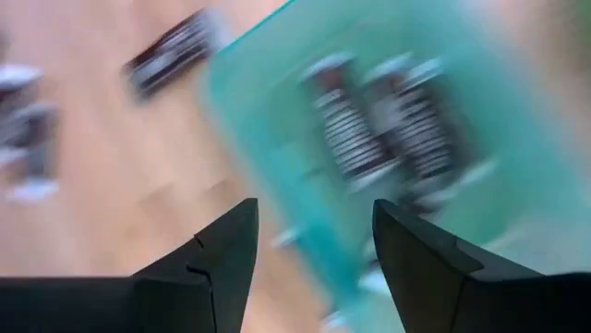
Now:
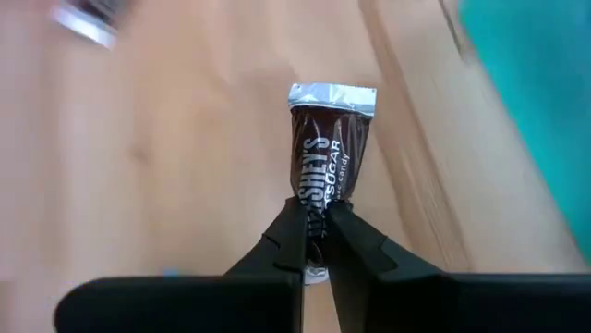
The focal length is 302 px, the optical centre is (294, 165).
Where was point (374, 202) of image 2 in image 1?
hidden
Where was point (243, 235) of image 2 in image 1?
hidden
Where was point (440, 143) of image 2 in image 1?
[269, 223]
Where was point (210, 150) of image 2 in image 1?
[137, 258]
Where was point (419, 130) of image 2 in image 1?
hidden
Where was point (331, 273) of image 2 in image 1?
on the gripper
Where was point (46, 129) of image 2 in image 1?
[43, 265]
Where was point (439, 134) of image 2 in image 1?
[267, 217]
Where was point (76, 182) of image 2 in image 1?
hidden
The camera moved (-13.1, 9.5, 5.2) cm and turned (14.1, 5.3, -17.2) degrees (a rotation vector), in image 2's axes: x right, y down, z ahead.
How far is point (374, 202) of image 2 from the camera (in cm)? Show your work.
Match in image 1: hidden, so can't triangulate
Estimated depth ≈ 14.6 cm
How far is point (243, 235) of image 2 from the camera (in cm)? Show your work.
Match in image 1: hidden, so can't triangulate
Estimated depth ≈ 14.7 cm
